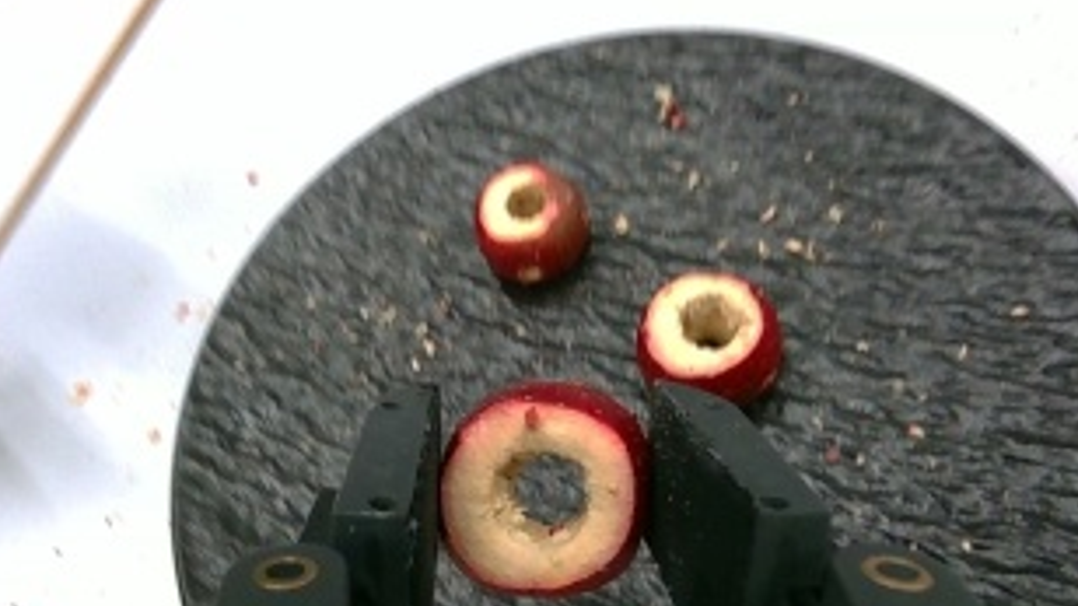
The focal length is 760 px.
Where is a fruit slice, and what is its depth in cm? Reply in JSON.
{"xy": [547, 450], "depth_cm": 10.0}
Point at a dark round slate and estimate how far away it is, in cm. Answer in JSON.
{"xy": [964, 415], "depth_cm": 14.9}
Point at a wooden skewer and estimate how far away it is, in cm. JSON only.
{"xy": [5, 229], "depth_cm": 29.6}
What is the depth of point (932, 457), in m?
0.149
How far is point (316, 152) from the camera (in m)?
0.260
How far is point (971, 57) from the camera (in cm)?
19.9
